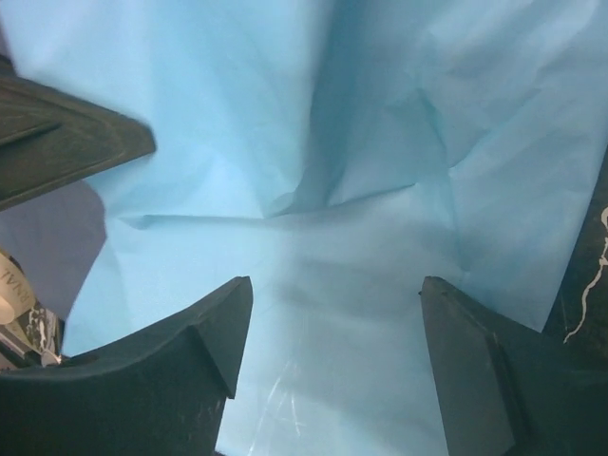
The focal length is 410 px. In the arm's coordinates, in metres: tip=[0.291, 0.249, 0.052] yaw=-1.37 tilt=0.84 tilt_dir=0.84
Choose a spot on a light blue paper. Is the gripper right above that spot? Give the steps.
Light blue paper: at (381, 130)
Where the gripper would land: (353, 263)
Error right in the image ≈ 0.011 m
Error up in the image ≈ 0.053 m
Image right, in the arm's axes = (cos(yaw), sin(yaw)) = (cos(-1.37), sin(-1.37)) = (0.199, -0.980)
Image up, in the arm's axes = (-sin(yaw), cos(yaw)) = (0.980, 0.199)
Move = error right × image right + error up × image up = 0.011 × (0.199, -0.980) + 0.053 × (0.980, 0.199) = (0.054, 0.000) m
Target = tip + move = (0.291, 0.249) + (0.054, 0.000) = (0.345, 0.249) m
Length of the move = √(0.054² + 0.000²) = 0.054 m
Lined up (within 0.02 m)? 0.054 ≥ 0.02, so no
